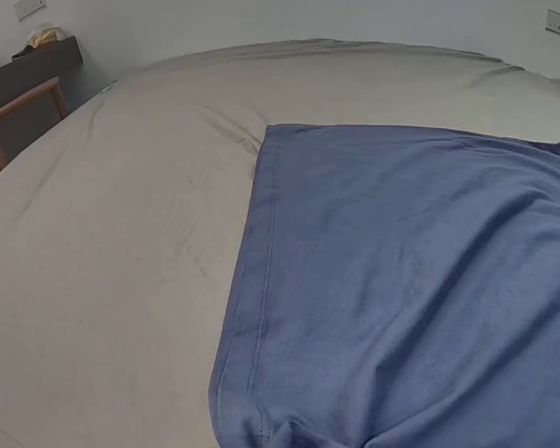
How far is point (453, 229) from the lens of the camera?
0.929 ft

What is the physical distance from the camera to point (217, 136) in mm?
483

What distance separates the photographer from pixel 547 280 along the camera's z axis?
0.219 metres

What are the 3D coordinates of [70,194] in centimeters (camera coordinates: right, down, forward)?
(-28.7, -5.7, 41.7)

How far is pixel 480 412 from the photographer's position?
0.467ft

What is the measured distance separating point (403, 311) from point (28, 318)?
31.5 centimetres

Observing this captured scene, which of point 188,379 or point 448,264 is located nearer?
point 188,379

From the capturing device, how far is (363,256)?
261mm

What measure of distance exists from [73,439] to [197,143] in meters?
0.401

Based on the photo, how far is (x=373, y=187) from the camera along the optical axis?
0.340 m

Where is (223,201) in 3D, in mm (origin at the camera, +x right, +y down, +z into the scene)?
(-57, -24, 343)

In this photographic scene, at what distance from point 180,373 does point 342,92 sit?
0.570 metres

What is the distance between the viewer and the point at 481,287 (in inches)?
8.76

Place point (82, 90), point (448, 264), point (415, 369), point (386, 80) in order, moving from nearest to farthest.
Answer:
point (415, 369)
point (448, 264)
point (386, 80)
point (82, 90)

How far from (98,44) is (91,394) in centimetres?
154.7

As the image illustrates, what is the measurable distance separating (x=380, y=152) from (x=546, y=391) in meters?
0.316

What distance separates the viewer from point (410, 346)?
0.188 metres

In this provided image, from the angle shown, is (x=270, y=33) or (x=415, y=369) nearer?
(x=415, y=369)

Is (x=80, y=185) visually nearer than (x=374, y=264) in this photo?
No

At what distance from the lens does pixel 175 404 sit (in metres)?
0.175

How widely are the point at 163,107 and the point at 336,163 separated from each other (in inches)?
17.51

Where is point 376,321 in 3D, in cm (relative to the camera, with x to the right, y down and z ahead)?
(6.4, 6.2, 20.9)

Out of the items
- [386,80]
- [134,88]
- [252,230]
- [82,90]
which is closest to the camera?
[252,230]
